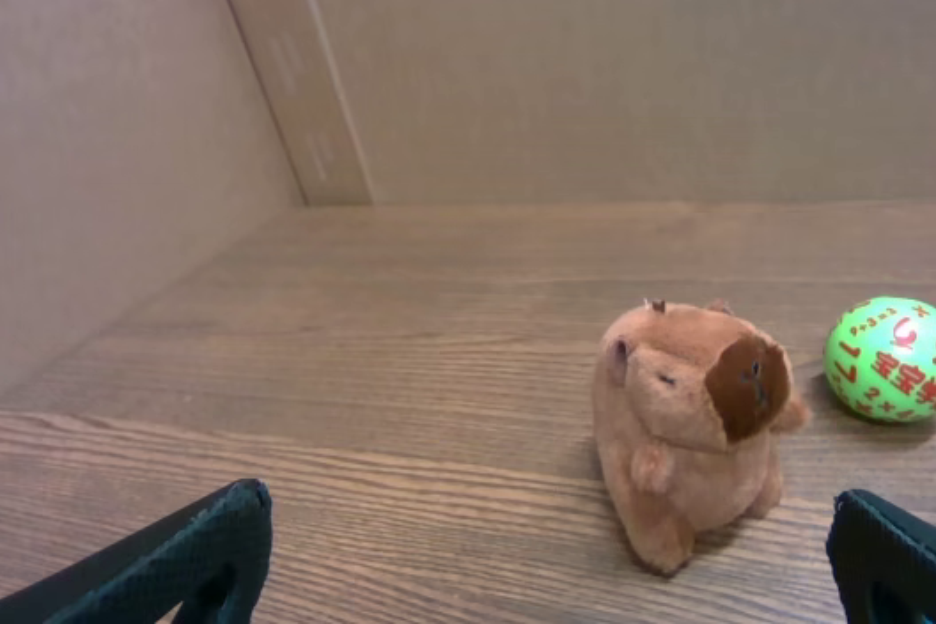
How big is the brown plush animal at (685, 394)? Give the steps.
Real size ≈ 9.7 cm
Edge pixels: (649, 304), (735, 516)
Size in the image = √((735 − 649)² + (516 − 304)²) = 229 px
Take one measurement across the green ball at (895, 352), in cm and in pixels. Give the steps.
Real size ≈ 6.2 cm
Edge pixels: (895, 298), (895, 421)
Size in the image = 421 − 298 = 123 px
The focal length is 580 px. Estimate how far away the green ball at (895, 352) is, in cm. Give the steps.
Distance = focal length × real size ÷ size in the image = 580 × 6.2 ÷ 123 = 29.2 cm
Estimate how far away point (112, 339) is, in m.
0.493
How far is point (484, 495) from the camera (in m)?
0.304
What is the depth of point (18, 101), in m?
0.444
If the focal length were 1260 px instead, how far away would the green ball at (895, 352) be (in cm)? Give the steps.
Distance = focal length × real size ÷ size in the image = 1260 × 6.2 ÷ 123 = 63.5 cm
